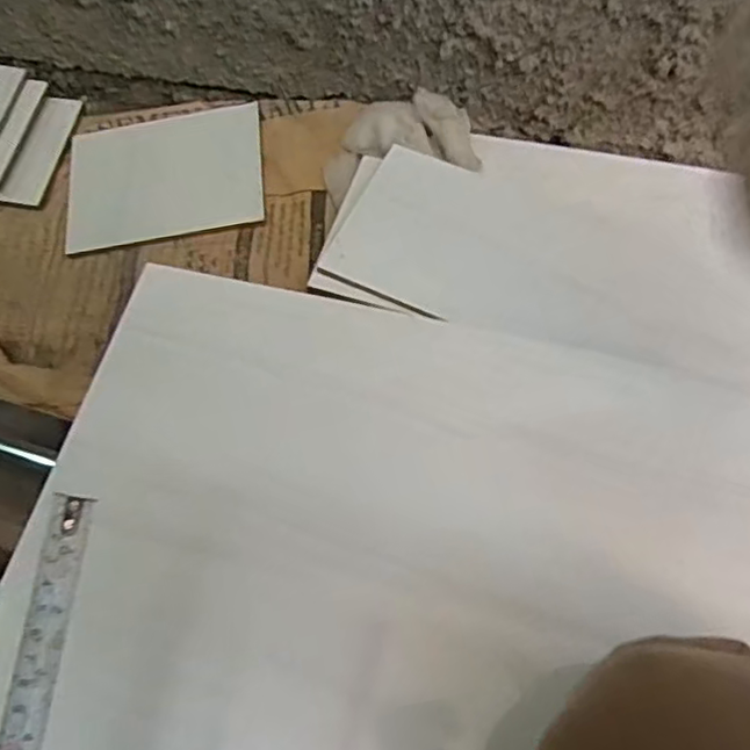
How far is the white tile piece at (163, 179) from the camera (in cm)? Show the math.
Endpoints: (68, 195), (262, 160)
Real size ≈ 20.8 cm
Apparent size = √((262 − 68)² + (195 − 160)²) = 197 px
Focal length ≈ 740 px
Depth = focal length × real size ÷ apparent size = 740 × 20.8 ÷ 197 = 78.1 cm
